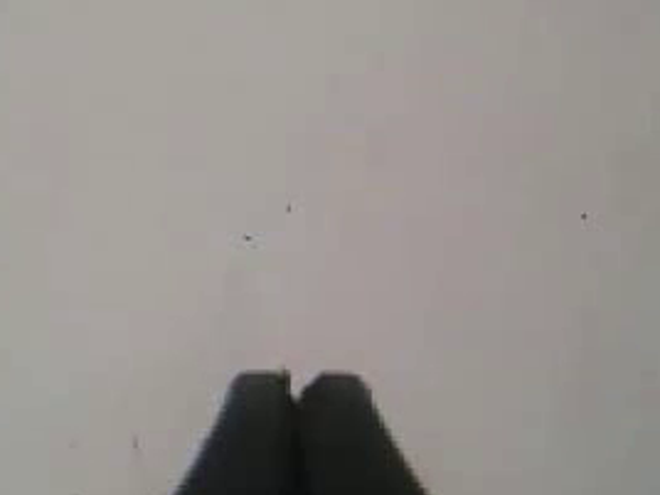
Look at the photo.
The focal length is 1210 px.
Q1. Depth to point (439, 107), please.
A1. Depth: 358 mm.

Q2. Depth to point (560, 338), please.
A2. Depth: 294 mm.

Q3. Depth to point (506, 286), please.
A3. Depth: 306 mm.

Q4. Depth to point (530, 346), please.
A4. Depth: 292 mm.

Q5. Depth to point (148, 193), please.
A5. Depth: 334 mm.

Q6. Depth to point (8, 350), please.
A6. Depth: 295 mm.

